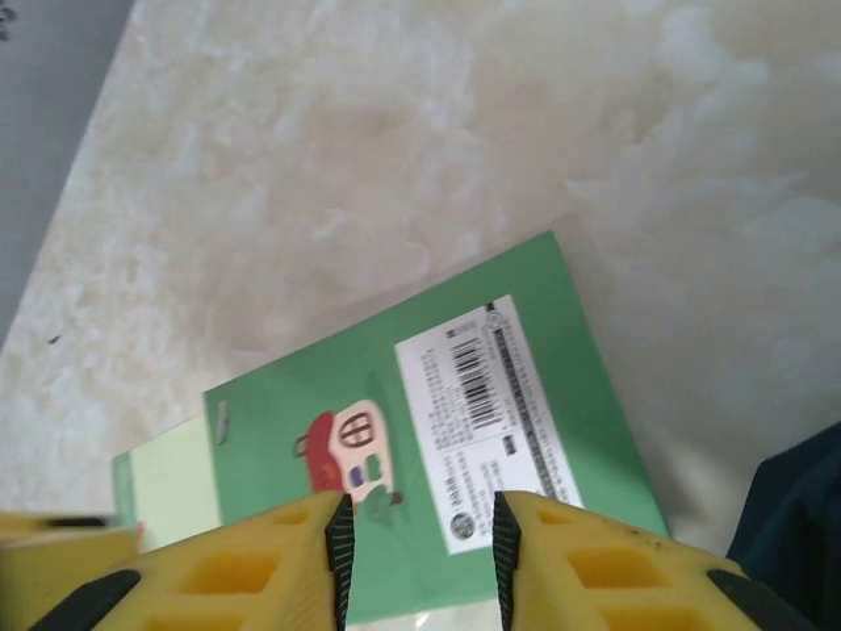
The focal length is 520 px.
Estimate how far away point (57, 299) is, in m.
0.313
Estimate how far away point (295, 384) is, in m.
0.182
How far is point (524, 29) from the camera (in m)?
0.174
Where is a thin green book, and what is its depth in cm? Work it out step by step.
Pixel: (471, 391)
Opposite edges: (365, 319), (472, 599)
Apparent size = sqrt((472 - 365)**2 + (599 - 319)**2) = 300 px
Real size ~ 8.9 cm
Distance from the camera = focal length * real size / apparent size = 520 * 8.9 / 300 = 15.4 cm
